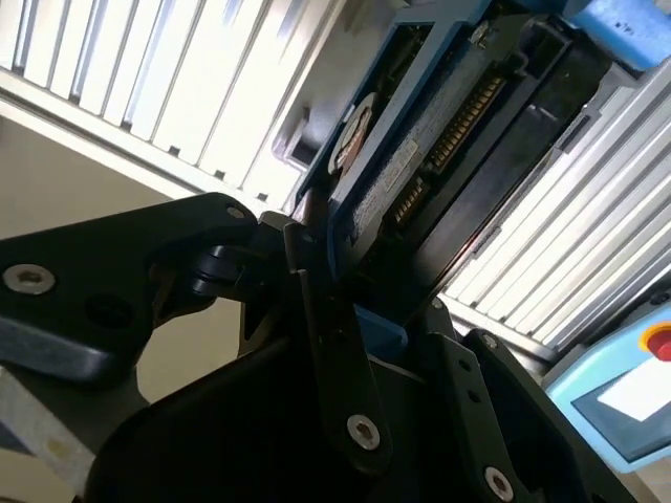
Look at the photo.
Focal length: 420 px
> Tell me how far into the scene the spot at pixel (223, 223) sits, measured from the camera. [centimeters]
The camera is 10.3 cm from the spot at pixel (223, 223).
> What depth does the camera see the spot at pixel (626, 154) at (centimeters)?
The camera is 34.2 cm from the spot at pixel (626, 154).
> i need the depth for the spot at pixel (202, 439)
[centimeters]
It's roughly 6.2 cm from the lens.
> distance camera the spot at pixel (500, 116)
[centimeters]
That's 9.6 cm.
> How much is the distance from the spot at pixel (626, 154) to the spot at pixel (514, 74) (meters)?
About 0.323 m apart.
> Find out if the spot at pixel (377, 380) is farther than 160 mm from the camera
No
